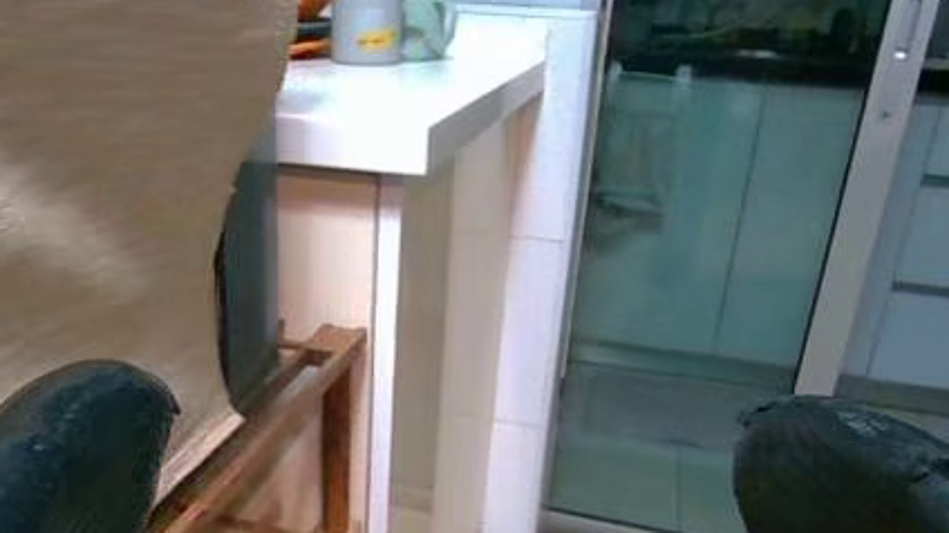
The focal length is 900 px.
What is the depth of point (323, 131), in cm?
60.4
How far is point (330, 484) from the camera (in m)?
0.725
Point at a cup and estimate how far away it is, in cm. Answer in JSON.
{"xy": [365, 14], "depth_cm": 88.2}
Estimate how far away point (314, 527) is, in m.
0.739
